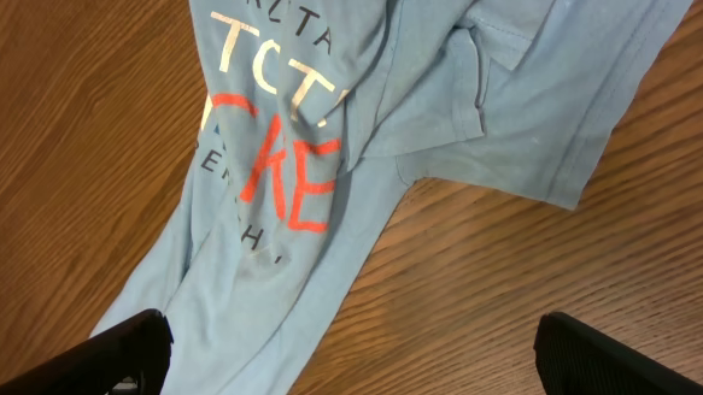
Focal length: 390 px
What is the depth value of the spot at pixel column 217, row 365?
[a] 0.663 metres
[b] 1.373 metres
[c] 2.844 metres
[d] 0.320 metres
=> d
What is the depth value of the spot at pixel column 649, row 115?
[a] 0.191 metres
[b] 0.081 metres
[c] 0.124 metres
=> a
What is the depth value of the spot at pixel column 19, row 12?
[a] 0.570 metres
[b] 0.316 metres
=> b
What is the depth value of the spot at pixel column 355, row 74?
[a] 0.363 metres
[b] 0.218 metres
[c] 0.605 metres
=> b
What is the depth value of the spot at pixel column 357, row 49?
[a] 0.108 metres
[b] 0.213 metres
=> b
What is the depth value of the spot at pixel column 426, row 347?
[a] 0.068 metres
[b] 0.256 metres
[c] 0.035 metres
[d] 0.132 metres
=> b
